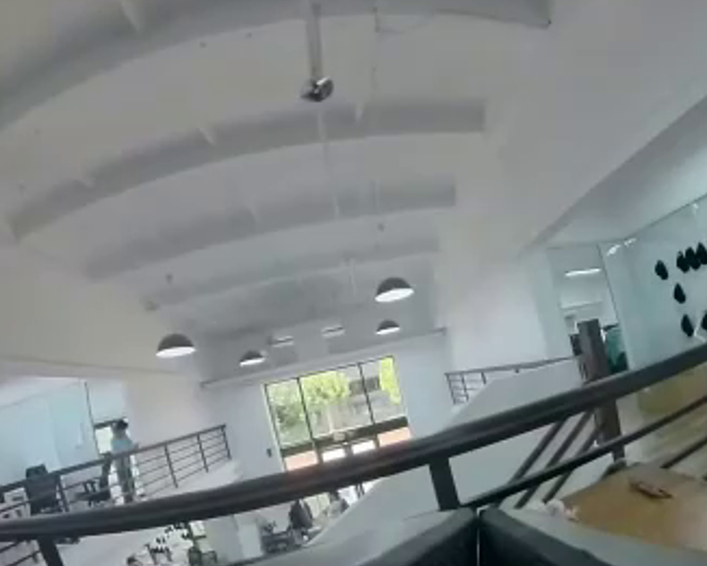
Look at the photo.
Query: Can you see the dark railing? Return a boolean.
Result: True
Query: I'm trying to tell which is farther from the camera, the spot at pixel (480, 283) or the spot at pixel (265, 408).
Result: The spot at pixel (265, 408).
